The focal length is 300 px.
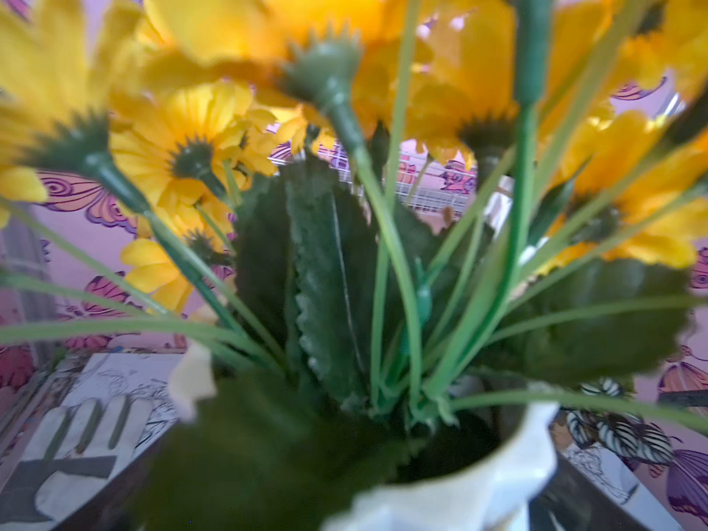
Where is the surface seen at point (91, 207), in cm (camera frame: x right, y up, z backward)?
(-44.9, 9.3, -50.4)

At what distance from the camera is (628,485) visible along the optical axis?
2.017ft

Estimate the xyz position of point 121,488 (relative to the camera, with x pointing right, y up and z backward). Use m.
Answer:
(-0.050, -0.045, -0.064)

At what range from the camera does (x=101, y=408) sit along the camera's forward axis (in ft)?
1.631

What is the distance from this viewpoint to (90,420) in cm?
47.9

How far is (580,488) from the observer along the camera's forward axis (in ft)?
0.221

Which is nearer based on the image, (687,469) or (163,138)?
(163,138)

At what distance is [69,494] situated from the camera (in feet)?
1.306

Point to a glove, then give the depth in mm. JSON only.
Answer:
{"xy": [79, 441], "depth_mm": 452}

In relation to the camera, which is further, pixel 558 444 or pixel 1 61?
pixel 558 444

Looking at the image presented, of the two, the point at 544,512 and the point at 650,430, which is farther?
the point at 650,430

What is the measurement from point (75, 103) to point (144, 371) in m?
0.667

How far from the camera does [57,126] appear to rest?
6.2 cm

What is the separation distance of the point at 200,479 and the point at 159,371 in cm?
66.0

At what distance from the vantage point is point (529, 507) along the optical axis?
0.081 meters

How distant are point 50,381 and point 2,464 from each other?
155mm

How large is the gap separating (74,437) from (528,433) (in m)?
0.645

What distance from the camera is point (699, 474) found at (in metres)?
0.577
